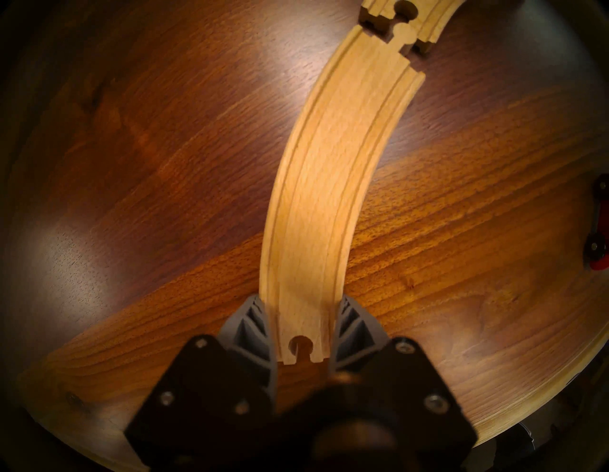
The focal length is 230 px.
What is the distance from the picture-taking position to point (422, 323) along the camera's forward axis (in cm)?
13.1

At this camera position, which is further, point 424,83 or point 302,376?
point 302,376

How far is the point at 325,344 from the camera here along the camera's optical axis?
0.392ft

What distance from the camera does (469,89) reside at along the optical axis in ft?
0.337

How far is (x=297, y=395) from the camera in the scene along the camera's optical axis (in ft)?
0.485

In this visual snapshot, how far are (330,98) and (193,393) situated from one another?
0.119 metres

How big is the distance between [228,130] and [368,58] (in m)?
0.075

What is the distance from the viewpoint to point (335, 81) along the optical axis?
9.5cm

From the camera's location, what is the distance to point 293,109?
112 mm

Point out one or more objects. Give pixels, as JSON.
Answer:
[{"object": "socket", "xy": [405, 8]}]

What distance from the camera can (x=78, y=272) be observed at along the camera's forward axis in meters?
0.142

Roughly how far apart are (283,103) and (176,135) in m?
0.061

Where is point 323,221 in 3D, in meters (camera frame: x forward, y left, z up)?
(0.108, -0.009, 0.007)

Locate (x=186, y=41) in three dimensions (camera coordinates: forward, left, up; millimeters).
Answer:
(106, 65, 108)

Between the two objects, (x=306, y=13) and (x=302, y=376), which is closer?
(x=306, y=13)

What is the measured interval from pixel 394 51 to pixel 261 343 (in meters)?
0.137

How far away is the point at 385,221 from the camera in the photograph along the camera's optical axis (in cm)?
12.0
